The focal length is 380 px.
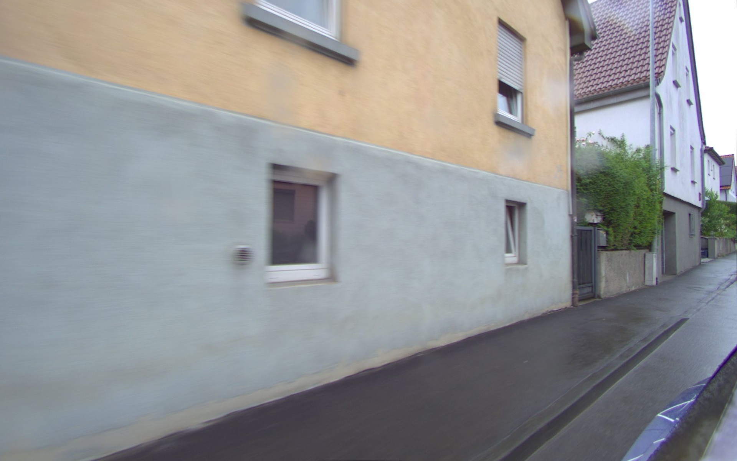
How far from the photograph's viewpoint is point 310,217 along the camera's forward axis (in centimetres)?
344

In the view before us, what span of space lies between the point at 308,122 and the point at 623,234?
27.0 ft

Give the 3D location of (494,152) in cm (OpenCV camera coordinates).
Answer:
(181, -98, 526)

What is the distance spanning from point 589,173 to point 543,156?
2.68m

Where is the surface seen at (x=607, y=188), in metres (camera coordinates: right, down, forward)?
(5.18, -0.77, 8.11)

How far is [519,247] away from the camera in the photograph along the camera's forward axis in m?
5.91

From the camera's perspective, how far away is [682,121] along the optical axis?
12957 millimetres

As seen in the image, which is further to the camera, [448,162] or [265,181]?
[448,162]

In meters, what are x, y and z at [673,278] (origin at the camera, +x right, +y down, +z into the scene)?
(9.34, 1.51, 11.50)

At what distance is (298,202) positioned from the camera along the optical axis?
335 cm

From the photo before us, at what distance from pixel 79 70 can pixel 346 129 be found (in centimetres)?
199

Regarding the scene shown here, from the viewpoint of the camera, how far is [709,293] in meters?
8.94

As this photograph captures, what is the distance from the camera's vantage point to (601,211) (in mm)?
8145

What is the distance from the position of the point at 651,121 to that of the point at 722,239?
44.8 ft

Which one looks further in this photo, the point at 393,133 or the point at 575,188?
the point at 575,188

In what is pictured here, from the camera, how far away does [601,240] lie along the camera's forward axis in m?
7.85

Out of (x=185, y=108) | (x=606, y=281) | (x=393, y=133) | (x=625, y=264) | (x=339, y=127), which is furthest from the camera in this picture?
(x=625, y=264)

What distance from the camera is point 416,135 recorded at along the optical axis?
4210 mm

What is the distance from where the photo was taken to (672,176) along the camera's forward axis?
11756mm

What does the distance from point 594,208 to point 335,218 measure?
7028 millimetres

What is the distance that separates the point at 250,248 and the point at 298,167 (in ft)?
2.72

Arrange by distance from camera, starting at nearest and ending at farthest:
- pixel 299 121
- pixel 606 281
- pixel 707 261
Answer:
pixel 299 121 → pixel 606 281 → pixel 707 261

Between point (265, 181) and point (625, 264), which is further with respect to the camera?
point (625, 264)
